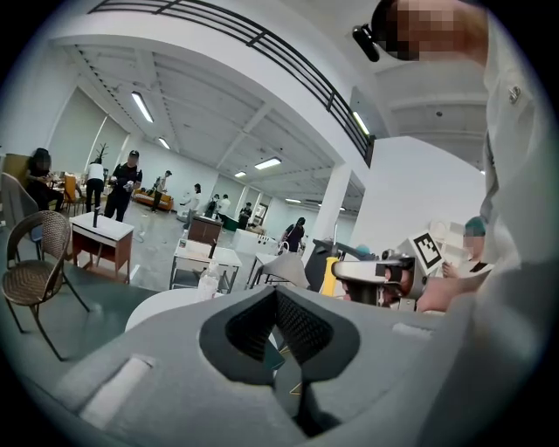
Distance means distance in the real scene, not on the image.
How much is the distance from the point at (263, 200) to the point at (314, 197)?
Answer: 191 cm
the depth at the point at (219, 121)?
Answer: 229 cm
Which sits closer to the camera, the point at (212, 184) or the point at (248, 139), in this frame?
Answer: The point at (248, 139)
I need to know which is nearer the camera, the point at (193, 147) or the point at (390, 227).
Answer: The point at (390, 227)
Determine the distance from the point at (193, 147) to the point at (212, 184).
Answer: 161 cm
distance from camera to the point at (314, 197)?
Answer: 469 cm
